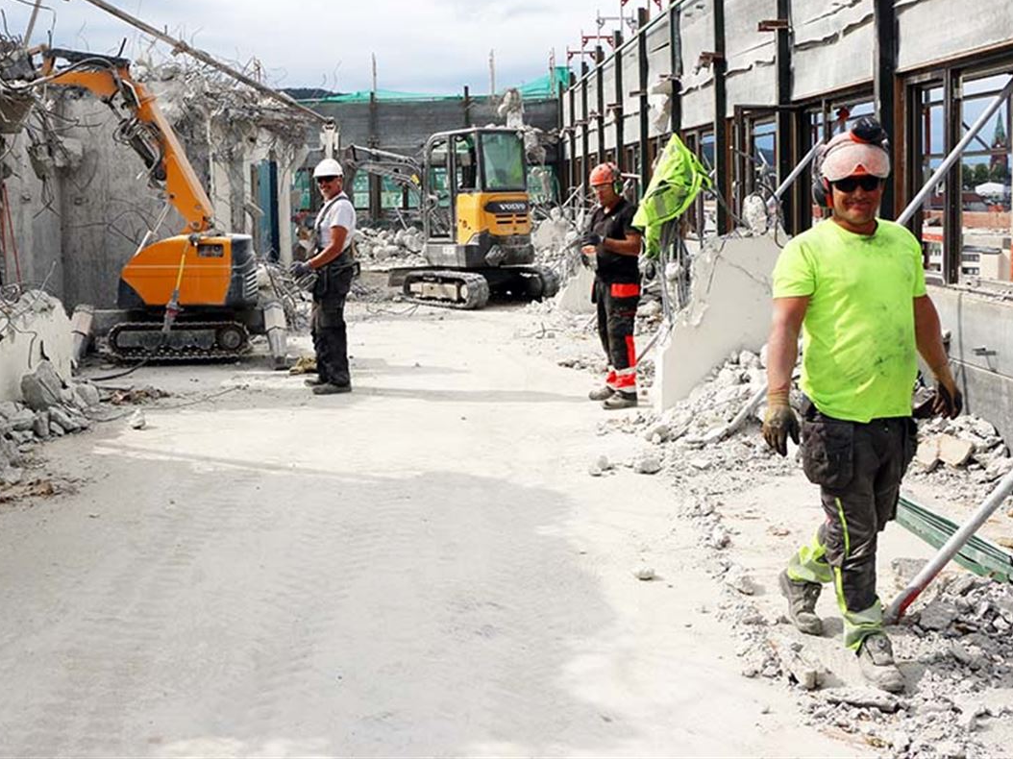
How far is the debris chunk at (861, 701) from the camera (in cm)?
377.9
